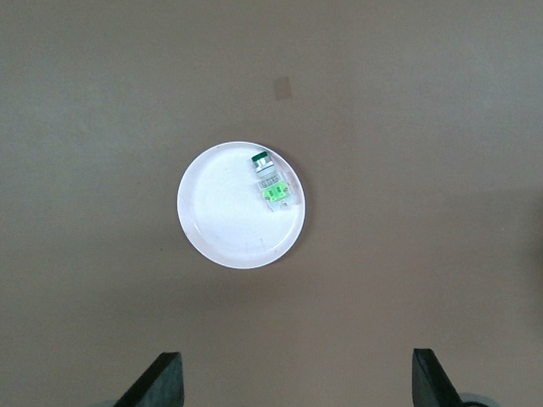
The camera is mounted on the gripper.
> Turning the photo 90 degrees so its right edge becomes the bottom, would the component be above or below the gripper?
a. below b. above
b.
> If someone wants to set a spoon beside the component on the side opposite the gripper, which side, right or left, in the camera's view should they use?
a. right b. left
b.
